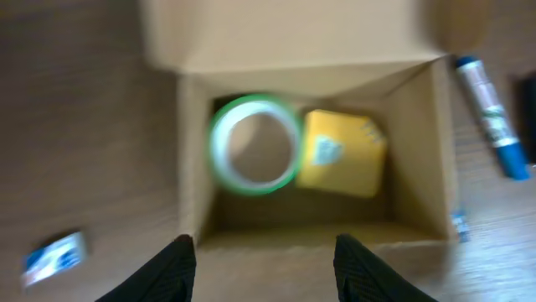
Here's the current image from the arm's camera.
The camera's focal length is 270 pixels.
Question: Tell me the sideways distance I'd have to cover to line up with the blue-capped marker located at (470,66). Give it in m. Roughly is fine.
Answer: 0.21 meters to the right

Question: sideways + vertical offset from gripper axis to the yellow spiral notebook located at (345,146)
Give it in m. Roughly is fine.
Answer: 0.08 meters to the right, 0.04 meters down

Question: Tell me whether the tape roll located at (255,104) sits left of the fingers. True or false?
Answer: true

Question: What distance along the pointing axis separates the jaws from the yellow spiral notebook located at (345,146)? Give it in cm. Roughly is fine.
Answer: 18 centimeters

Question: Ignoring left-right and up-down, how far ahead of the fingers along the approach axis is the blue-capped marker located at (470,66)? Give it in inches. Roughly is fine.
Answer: 9 inches

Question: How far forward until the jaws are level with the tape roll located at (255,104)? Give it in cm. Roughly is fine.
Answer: 18 centimeters

